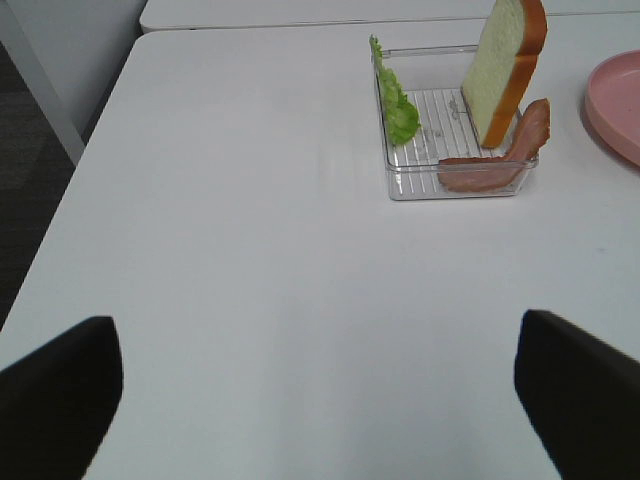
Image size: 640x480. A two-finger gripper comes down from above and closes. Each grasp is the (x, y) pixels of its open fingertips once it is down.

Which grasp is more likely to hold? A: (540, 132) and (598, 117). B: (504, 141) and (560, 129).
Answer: B

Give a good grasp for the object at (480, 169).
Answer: [[510, 133], [554, 147]]

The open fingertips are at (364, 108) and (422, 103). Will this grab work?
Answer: Yes

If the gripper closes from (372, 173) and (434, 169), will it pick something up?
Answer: No

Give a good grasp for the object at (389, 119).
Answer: [[368, 102], [415, 99]]

